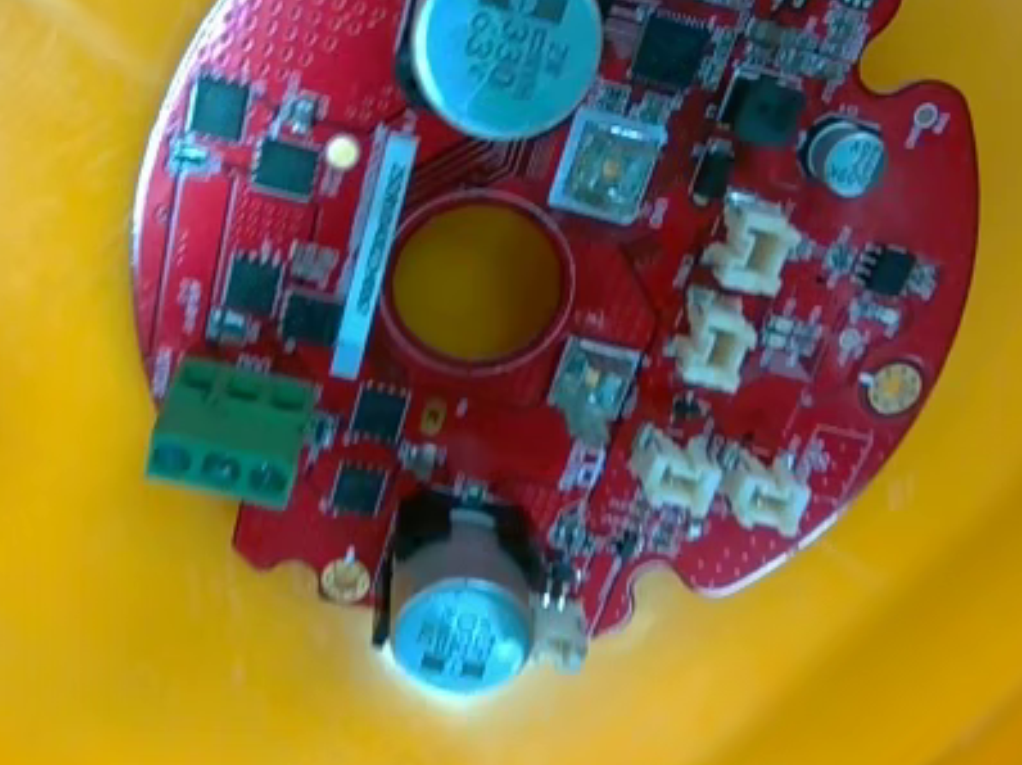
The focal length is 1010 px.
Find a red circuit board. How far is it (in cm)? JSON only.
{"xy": [812, 363], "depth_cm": 11.4}
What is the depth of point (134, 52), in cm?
10.2
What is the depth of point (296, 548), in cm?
12.5
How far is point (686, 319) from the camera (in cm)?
11.1
